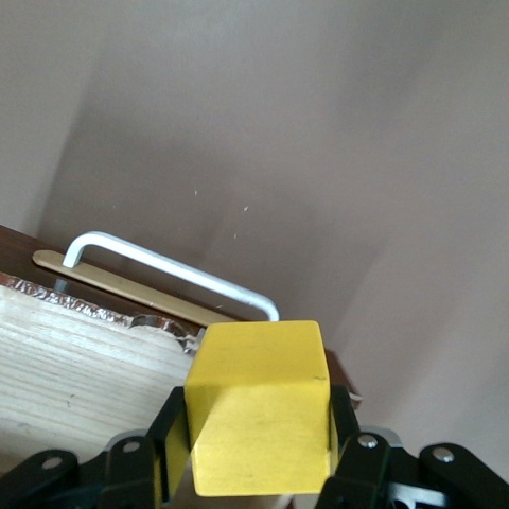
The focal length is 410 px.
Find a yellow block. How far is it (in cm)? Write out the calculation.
Location: (258, 407)
Edge pixels: (187, 413), (331, 404)
Span in the image = √((331 − 187)² + (413 − 404)²) = 144 px
Real span ≈ 4.9 cm
Distance = focal length × real span ÷ span in the image = 410 × 4.9 ÷ 144 = 14.0 cm
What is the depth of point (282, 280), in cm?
47.7
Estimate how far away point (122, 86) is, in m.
0.39
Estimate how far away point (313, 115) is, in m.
0.42
